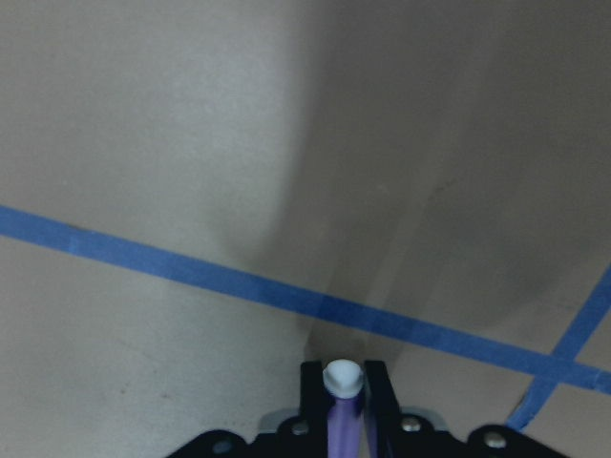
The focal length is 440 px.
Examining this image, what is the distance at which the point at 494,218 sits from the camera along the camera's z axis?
137mm

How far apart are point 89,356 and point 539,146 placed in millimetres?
161

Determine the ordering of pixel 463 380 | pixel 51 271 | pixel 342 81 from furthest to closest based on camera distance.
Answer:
pixel 463 380 → pixel 51 271 → pixel 342 81

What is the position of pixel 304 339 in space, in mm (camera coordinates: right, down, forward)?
(-1, 38, 154)

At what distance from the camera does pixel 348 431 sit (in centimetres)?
11.2

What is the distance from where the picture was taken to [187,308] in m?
0.147

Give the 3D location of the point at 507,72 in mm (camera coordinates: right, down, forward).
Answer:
(54, -43, 119)

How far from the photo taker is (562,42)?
116mm

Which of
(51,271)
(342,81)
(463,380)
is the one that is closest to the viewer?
(342,81)

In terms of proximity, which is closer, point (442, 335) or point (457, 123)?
point (457, 123)

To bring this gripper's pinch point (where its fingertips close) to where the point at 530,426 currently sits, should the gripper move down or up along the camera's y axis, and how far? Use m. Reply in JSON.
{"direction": "down", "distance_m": 0.020}

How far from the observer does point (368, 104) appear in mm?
122

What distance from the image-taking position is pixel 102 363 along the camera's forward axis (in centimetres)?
15.5

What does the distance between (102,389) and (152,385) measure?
0.018 metres

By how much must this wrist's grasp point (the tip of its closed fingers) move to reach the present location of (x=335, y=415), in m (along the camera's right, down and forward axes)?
(-0.005, -0.006, -0.037)

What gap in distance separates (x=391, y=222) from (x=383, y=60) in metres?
0.047

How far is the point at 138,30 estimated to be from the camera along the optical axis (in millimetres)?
112

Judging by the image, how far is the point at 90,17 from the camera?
11.0 centimetres

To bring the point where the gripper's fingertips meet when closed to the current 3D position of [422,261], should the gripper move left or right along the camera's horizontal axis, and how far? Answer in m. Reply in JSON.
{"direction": "right", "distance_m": 0.024}

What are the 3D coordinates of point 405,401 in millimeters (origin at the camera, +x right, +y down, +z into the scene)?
(37, 65, 168)

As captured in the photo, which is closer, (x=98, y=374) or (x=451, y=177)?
(x=451, y=177)

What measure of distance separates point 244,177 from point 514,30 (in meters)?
0.082

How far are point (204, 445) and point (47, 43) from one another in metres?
0.108

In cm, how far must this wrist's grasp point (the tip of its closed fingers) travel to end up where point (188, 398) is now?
5.7

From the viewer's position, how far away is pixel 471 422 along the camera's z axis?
0.569 ft

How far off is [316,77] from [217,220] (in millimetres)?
51

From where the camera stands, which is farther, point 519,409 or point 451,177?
point 519,409
